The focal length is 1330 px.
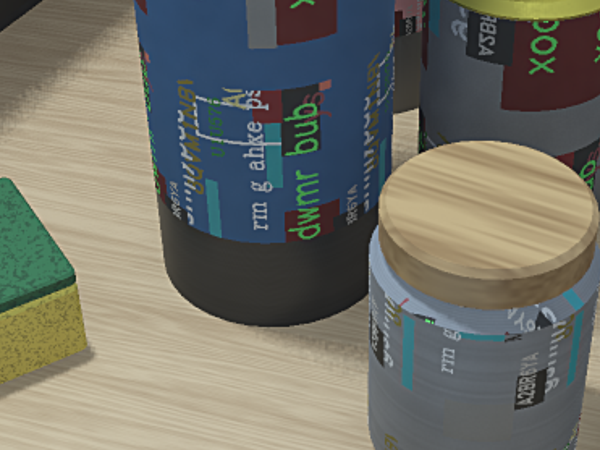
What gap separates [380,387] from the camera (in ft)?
1.347

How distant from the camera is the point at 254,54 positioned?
16.22 inches

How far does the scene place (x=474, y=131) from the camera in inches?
18.94

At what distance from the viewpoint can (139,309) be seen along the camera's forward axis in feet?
1.626

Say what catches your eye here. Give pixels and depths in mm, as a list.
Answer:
- can (524, 39): 450 mm

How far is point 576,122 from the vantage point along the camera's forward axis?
0.476 m

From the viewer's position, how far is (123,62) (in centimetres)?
62.8

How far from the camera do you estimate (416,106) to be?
0.590m

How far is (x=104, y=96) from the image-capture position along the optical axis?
1.987ft

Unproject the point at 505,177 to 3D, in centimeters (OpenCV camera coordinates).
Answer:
(6.0, -1.4, 39.1)
